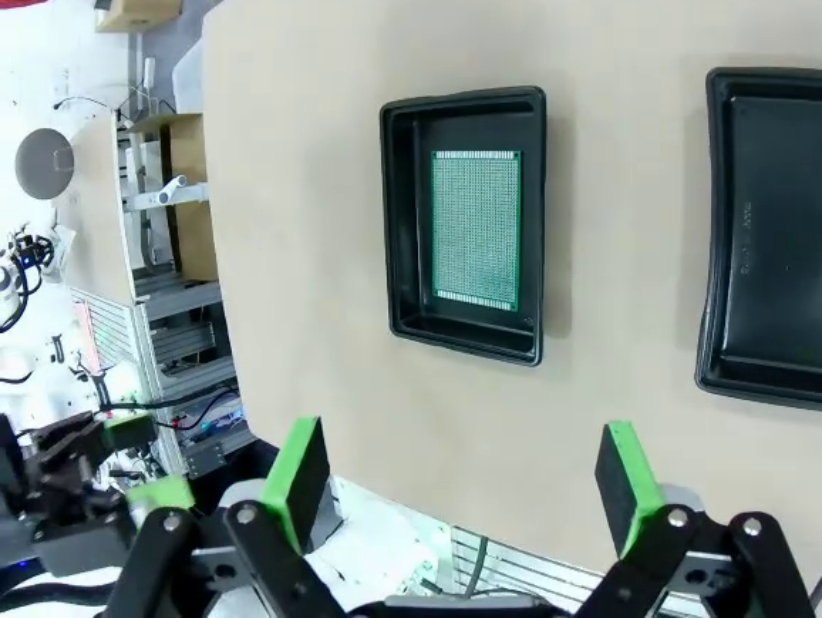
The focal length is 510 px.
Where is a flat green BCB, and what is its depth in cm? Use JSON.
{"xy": [478, 229], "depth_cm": 38.7}
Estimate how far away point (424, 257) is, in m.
0.423
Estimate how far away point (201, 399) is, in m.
1.792
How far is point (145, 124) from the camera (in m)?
1.534
